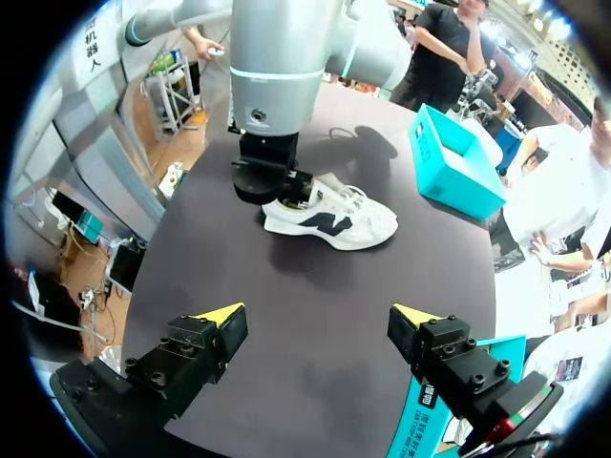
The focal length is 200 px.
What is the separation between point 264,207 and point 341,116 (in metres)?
0.51

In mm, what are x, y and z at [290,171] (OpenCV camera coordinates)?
(-43, -97, 294)

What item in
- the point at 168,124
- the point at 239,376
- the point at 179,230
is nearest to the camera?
the point at 239,376

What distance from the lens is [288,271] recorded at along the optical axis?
0.38 metres

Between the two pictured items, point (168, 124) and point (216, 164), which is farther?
point (168, 124)

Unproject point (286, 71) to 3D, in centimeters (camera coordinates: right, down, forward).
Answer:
(-2.8, -14.1, 12.9)

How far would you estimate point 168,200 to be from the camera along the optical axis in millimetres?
755

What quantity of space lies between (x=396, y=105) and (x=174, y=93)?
196.0 centimetres

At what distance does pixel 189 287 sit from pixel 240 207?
0.682 ft

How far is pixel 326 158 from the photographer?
0.53 metres

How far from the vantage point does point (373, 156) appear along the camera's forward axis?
0.57 metres

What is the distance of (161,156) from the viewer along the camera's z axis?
134.9 cm

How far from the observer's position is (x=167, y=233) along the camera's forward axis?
1.207 feet

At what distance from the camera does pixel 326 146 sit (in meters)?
0.55

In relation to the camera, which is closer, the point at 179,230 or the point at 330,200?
the point at 330,200

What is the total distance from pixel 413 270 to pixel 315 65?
17.26 inches

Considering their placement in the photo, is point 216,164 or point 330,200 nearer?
point 330,200

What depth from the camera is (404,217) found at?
0.49m

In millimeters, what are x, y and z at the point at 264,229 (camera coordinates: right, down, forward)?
(-113, -11, 413)

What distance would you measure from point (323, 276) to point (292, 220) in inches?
4.88

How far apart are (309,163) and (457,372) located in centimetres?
52.8

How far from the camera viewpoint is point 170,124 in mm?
1391

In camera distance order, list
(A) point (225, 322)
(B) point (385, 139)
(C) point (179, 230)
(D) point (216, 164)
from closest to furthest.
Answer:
(A) point (225, 322), (C) point (179, 230), (D) point (216, 164), (B) point (385, 139)
